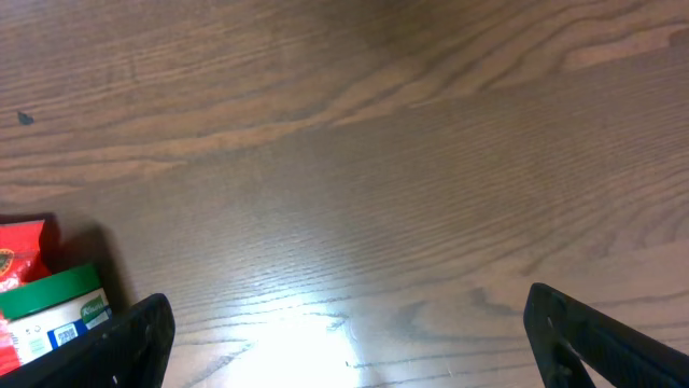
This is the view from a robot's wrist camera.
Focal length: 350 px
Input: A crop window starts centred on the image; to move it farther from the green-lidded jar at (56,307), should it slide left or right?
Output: right
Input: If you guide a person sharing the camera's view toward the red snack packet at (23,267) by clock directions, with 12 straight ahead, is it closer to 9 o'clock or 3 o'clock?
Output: 9 o'clock
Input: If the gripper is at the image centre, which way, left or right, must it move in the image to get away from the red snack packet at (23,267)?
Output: right
